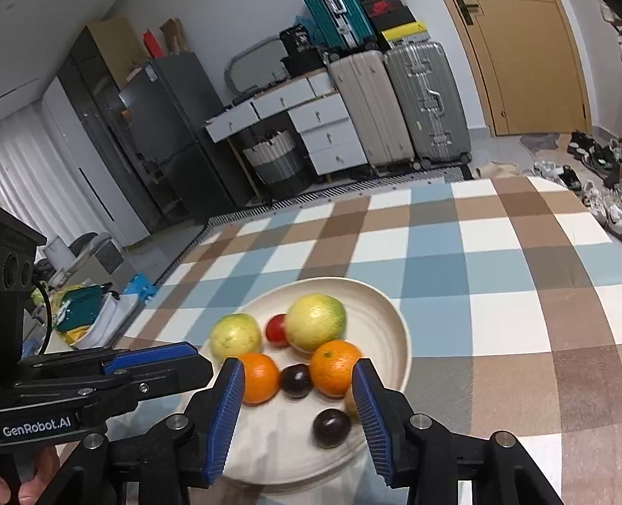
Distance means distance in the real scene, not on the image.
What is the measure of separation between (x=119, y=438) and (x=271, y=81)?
6.866 ft

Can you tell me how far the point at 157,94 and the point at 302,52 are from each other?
1.107 meters

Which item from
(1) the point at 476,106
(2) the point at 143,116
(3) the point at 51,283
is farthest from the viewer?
(2) the point at 143,116

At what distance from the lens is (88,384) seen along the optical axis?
0.292 feet

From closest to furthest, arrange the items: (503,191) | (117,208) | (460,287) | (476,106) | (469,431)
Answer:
1. (469,431)
2. (460,287)
3. (503,191)
4. (476,106)
5. (117,208)

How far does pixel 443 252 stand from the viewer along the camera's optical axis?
296 mm

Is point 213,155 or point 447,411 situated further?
point 213,155

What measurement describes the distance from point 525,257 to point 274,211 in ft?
5.912

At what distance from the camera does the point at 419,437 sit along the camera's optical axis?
6.7 cm

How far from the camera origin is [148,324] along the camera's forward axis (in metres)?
0.416

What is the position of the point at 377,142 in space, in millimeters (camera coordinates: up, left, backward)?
(674, -402, -1666)

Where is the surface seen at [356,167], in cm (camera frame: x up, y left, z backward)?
(55.6, -29.5, -184.1)

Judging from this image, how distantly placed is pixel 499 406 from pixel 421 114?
1.653 metres

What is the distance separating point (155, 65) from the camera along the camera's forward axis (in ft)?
5.299

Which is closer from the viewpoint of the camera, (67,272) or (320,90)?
(67,272)

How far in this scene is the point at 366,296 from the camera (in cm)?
25.3

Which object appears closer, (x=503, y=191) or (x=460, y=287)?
(x=460, y=287)

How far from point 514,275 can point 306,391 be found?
0.216 meters

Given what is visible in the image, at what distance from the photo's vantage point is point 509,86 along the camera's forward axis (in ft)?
4.894

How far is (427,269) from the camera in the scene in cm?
28.4

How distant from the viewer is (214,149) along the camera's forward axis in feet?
6.813

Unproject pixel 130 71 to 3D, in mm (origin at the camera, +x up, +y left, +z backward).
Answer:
(1653, 1503, -1844)

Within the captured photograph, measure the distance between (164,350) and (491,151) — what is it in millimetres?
2025
